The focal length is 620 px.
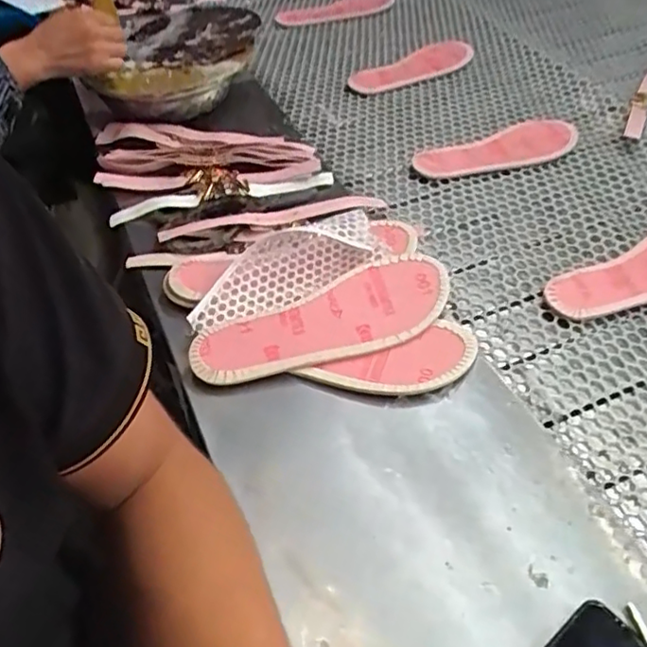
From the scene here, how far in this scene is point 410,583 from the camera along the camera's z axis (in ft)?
1.379

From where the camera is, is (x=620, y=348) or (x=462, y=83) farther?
(x=462, y=83)

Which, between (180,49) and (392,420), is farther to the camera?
(180,49)

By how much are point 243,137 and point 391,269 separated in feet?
0.933

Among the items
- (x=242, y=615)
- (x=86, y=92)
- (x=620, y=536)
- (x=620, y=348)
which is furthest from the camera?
(x=86, y=92)

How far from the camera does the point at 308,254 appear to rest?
61.1 centimetres

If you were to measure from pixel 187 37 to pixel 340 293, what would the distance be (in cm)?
49.2

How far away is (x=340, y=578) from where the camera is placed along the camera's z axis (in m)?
0.425

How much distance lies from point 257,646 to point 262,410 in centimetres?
26.2

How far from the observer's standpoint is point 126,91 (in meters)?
0.791

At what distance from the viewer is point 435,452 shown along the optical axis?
488mm

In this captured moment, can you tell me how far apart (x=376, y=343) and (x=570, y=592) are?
23.7 cm

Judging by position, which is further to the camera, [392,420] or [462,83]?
[462,83]

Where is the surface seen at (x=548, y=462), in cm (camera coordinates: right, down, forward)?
(17.3, 10.7, 47.7)

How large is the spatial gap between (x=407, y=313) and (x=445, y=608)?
0.820 ft

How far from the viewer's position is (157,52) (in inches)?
32.35

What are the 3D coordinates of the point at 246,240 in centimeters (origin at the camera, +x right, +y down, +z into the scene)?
(-8.1, -8.7, 65.0)

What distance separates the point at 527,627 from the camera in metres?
0.394

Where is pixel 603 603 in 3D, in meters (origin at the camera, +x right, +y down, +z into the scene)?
(0.180, 0.180, 0.398)

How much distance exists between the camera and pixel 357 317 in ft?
1.837

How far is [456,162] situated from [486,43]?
29.8cm

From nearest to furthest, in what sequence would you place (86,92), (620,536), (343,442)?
(620,536)
(343,442)
(86,92)

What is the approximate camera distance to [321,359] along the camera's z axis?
53.8 centimetres
